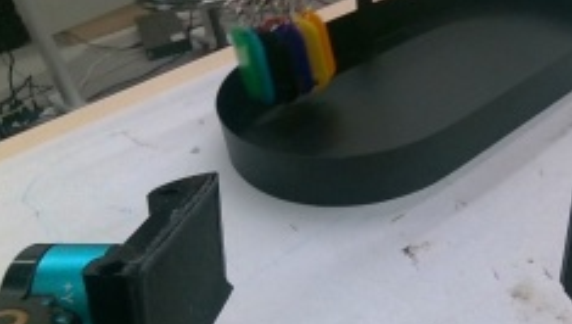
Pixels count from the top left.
Question: the spot at (186, 166) further than 10 centimeters from cam
Write 1 for yes and 0 for no.
Answer: 1

Question: Please identify which of the black oval tray near (417, 171) and the spot at (356, 303) is nearest the camera.
Answer: the spot at (356, 303)

Question: Measure how much further back the spot at (171, 135) is relative to the spot at (490, 154). I need it in centimetres.
Answer: about 7.9 centimeters

